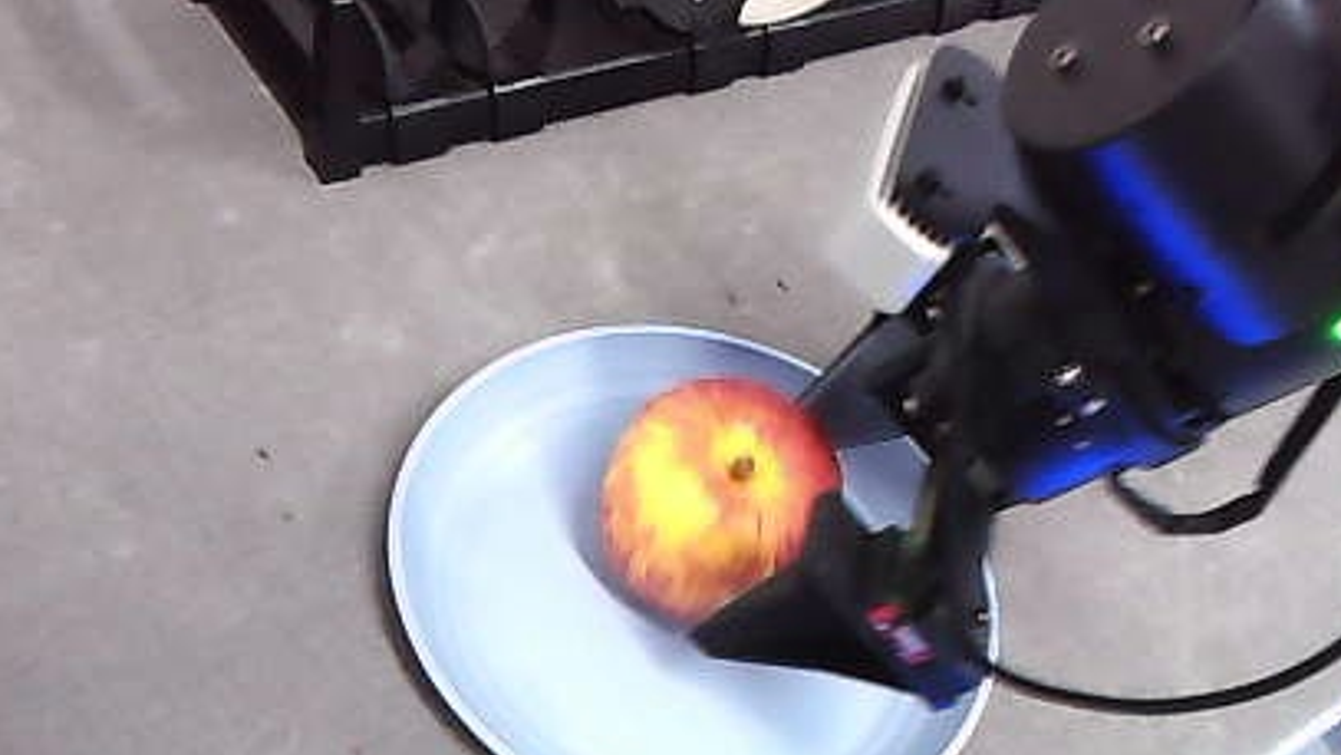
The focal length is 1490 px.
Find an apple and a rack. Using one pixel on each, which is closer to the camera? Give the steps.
Apple: at (719, 476), depth ≈ 44.5 cm
Rack: at (410, 31), depth ≈ 57.5 cm
Compare the depths: 44.5 < 57.5
Closer to the camera: apple
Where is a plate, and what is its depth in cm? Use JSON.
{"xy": [673, 743], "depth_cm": 45.7}
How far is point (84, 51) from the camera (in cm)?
55.1
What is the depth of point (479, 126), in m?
0.576
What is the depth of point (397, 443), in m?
0.495
